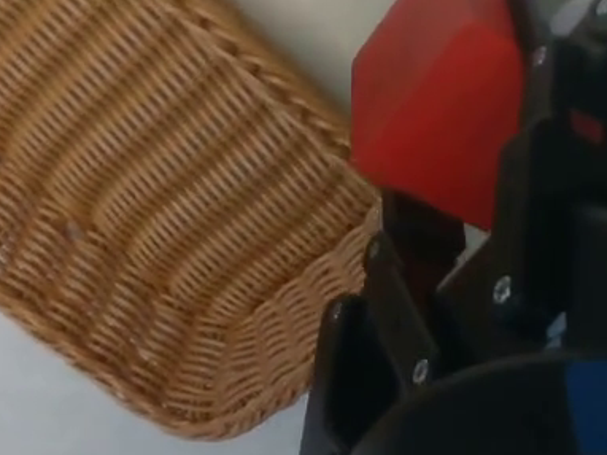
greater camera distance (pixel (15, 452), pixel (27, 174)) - Pixel (15, 452).
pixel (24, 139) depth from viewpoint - 45cm.
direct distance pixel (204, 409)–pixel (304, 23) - 20cm.
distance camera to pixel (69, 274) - 47cm.
